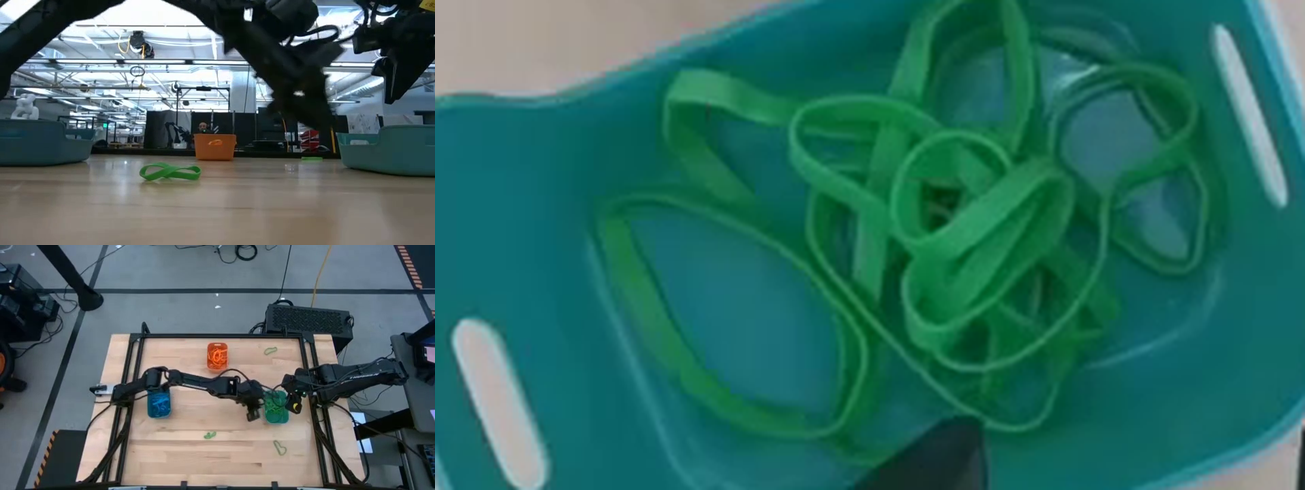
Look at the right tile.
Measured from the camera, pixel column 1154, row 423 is 0.184 m away.
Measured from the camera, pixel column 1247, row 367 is 0.177 m away.
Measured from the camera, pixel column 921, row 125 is 0.201 m away.
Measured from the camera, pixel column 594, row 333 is 0.230 m away.
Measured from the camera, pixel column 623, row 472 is 0.219 m away.
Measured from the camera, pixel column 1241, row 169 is 0.182 m away.
